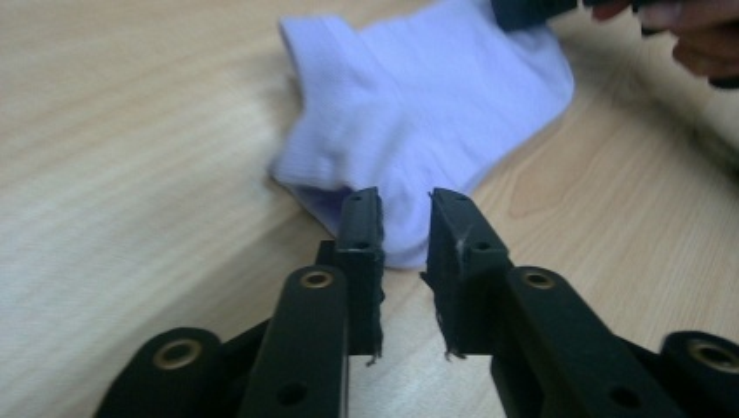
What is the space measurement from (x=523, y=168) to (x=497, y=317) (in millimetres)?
123

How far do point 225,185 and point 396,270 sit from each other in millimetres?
65

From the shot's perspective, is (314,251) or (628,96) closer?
(314,251)

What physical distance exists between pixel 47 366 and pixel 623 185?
0.810 feet

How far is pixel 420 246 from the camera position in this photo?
0.117m

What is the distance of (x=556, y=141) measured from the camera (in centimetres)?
19.7

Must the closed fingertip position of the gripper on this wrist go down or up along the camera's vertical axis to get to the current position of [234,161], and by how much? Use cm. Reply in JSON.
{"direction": "up", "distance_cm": 2.4}

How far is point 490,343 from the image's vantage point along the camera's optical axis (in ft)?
0.250

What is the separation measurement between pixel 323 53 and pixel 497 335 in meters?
0.098

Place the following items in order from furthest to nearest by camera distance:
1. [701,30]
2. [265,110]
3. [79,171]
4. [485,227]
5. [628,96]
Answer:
1. [628,96]
2. [701,30]
3. [265,110]
4. [79,171]
5. [485,227]

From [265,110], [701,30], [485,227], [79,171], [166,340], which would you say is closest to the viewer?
[166,340]

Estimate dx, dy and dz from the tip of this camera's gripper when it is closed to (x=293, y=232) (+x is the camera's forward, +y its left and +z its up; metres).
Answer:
(0.015, 0.035, 0.000)

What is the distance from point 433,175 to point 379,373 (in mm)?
66

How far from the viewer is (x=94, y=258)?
0.106 m

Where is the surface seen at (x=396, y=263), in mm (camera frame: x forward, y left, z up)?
(129, -9, -19)

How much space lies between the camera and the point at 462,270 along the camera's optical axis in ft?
0.245

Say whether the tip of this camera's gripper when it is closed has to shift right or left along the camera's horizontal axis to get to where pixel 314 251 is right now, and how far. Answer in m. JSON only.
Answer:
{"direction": "left", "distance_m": 0.028}

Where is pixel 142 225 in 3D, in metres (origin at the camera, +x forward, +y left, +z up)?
(0.114, 0.069, -0.005)

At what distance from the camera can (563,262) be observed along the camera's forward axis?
16.5 cm

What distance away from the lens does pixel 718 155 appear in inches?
9.79

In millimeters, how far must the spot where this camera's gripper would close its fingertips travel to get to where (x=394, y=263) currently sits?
19

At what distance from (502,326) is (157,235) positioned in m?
0.100

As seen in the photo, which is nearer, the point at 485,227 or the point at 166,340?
the point at 166,340

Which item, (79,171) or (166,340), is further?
(79,171)

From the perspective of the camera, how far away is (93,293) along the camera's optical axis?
103 millimetres

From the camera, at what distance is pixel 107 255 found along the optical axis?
0.353 ft

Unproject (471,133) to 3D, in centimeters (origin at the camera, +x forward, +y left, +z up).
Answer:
(16.8, -4.5, 3.4)
